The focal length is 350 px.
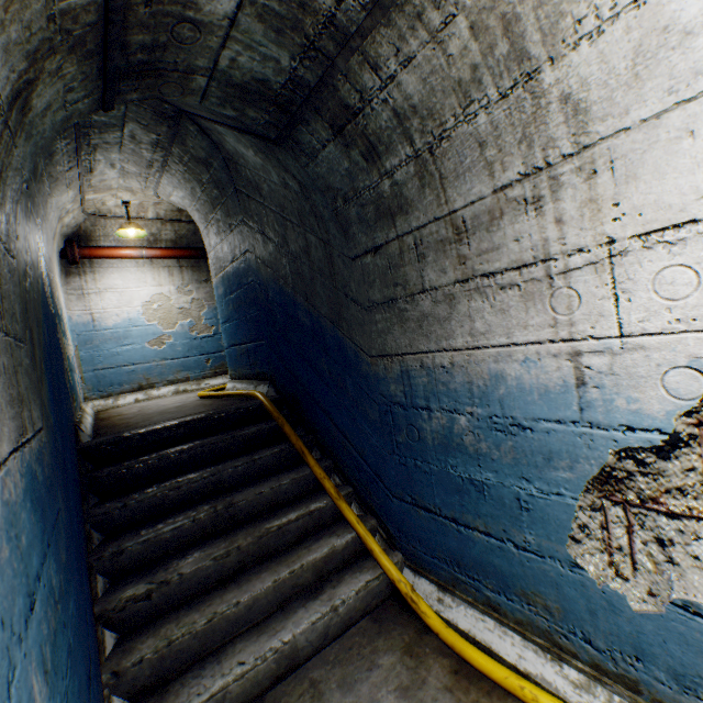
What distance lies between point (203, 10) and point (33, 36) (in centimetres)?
61

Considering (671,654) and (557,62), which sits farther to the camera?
(671,654)

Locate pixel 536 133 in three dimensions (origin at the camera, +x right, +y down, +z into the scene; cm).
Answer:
(70, -82, 133)

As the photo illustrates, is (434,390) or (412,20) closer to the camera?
(412,20)

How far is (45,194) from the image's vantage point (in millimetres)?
3662

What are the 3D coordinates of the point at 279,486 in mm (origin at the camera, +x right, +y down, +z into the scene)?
(-558, 1043, 2725)

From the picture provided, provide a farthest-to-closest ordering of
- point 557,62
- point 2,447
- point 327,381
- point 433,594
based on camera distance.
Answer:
point 327,381 > point 433,594 > point 557,62 > point 2,447

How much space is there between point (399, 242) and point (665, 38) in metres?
1.21

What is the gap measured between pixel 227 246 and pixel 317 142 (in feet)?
8.53

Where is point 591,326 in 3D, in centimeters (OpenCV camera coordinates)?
(90, -9, 132)

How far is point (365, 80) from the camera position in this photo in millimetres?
1591

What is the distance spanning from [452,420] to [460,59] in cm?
161

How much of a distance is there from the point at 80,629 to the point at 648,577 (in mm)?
2144

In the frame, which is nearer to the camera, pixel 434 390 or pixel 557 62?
pixel 557 62

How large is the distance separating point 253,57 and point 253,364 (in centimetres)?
307

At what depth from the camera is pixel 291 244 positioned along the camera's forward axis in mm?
3004

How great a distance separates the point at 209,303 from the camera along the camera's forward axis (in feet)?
22.1

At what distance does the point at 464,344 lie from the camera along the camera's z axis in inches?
70.0

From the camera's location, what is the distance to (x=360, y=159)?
6.33 feet

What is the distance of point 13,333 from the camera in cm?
118

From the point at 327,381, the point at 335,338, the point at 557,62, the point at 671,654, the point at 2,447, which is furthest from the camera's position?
the point at 327,381

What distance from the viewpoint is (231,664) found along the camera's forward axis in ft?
5.89

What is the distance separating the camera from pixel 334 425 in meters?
2.91
